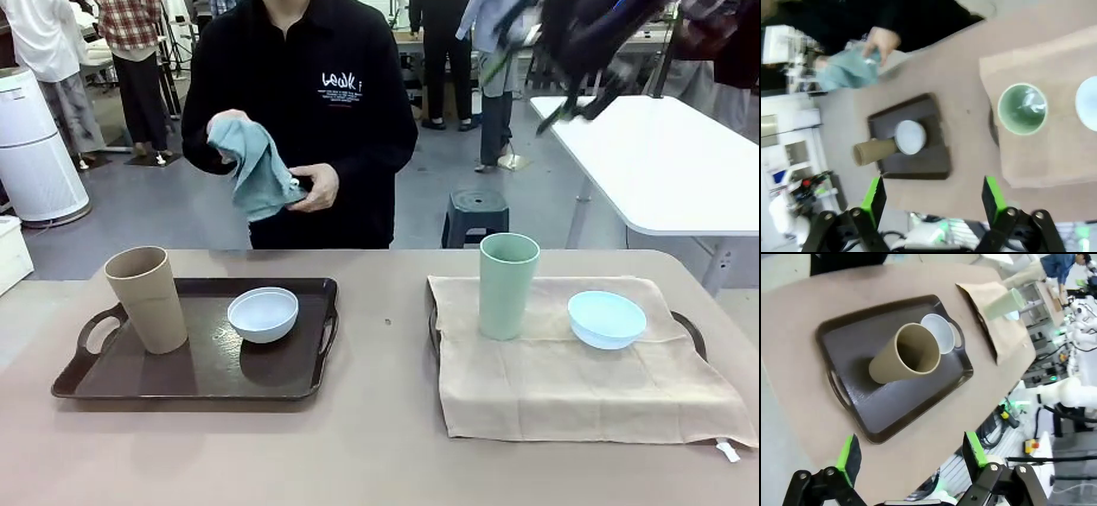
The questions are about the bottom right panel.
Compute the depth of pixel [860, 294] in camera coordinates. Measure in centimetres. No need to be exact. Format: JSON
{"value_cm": 43}

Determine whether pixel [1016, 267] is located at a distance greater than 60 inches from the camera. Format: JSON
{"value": true}

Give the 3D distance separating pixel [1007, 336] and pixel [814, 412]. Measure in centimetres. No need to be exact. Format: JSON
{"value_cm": 81}

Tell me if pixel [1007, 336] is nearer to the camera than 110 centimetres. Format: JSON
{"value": true}

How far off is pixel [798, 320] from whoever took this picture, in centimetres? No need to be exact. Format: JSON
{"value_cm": 34}

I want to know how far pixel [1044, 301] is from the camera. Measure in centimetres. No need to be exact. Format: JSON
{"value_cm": 167}

